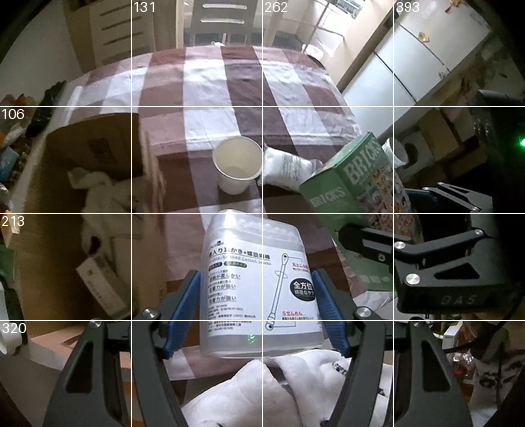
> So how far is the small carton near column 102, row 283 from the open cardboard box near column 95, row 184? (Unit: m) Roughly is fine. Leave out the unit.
0.14
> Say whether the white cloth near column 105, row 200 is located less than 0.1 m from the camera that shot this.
no
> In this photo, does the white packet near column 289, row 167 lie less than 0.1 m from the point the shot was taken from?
no
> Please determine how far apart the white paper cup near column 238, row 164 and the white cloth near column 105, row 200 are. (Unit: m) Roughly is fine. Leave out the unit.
0.22
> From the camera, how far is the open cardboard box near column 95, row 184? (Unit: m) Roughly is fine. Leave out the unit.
0.21
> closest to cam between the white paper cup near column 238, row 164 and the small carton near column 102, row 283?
small carton
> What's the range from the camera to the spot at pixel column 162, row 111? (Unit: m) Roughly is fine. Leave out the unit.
0.34
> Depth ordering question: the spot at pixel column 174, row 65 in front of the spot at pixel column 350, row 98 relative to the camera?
yes
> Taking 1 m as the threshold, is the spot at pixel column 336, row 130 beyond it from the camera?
no
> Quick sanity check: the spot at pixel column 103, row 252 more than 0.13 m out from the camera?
yes
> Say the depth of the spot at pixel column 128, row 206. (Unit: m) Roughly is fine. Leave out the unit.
0.24
